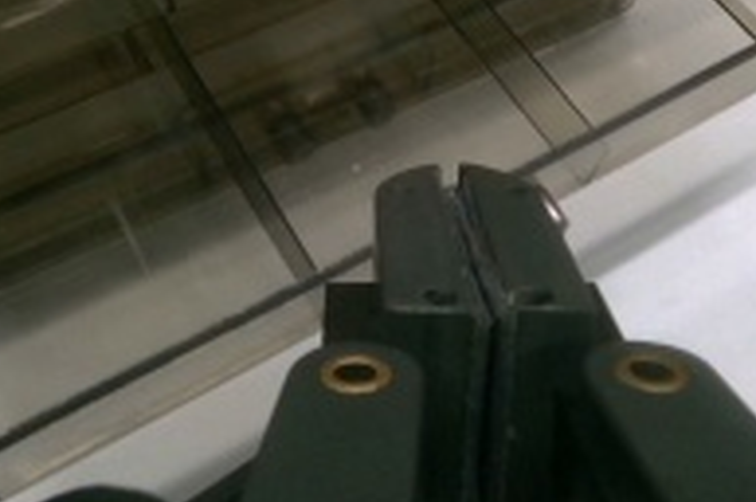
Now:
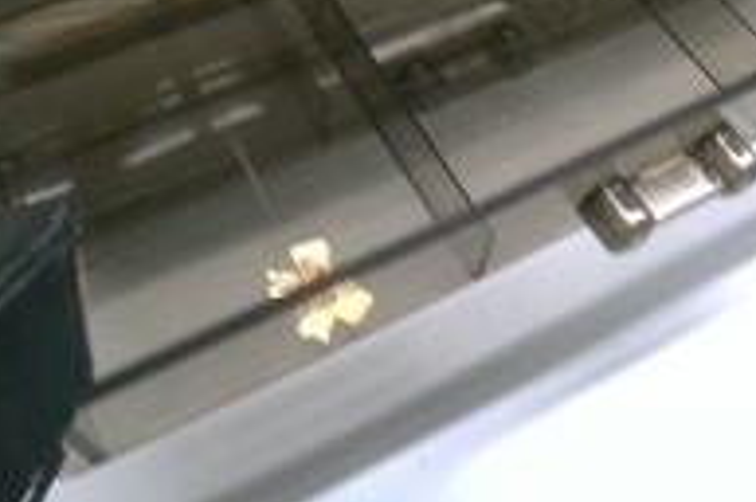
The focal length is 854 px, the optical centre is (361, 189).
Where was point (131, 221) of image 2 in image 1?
[29, 267]
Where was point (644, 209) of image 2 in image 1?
hidden
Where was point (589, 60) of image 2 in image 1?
[452, 102]
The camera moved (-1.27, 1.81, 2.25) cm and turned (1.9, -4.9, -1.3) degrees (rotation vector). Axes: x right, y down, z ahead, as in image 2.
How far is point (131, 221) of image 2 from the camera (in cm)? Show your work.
In image 1: (29, 267)
Lens distortion: small
Without the rotation = (29, 267) rotated by (-1.9, 4.9, 1.3) degrees = (108, 286)
Parallax in y = 286 - 221 = 65 px
Pixels from centre = 286 - 189 = 97 px
Depth = (focal length * move down - pixels from centre * move ahead) / parallax = (854 * 1.81 - 97 * 2.25) / 65 = (1545.74 - 218.25) / 65 = 1327.49 / 65 = 20.4 cm
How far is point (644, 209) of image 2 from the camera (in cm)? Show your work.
In image 1: hidden, so can't triangulate
Depth ≈ 14.8 cm
